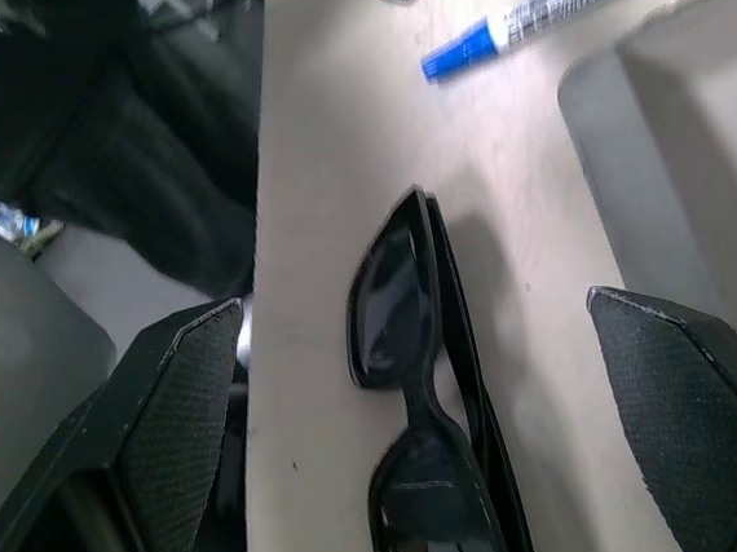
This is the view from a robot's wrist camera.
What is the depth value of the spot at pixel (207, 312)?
About 85 mm
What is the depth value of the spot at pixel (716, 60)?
About 132 mm
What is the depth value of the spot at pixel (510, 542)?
About 112 mm
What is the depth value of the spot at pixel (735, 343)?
About 70 mm
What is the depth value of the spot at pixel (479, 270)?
About 158 mm
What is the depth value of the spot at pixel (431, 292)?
About 139 mm
